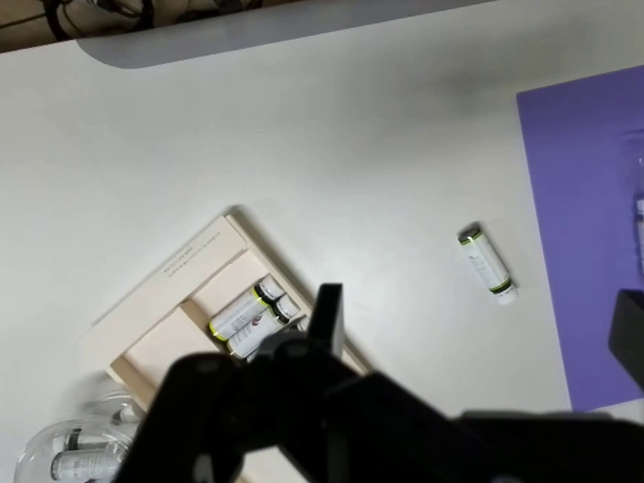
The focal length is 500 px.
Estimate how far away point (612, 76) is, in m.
0.475
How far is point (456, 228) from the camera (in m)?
0.492
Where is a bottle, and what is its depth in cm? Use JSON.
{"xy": [486, 263], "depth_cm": 49.0}
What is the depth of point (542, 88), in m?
0.475
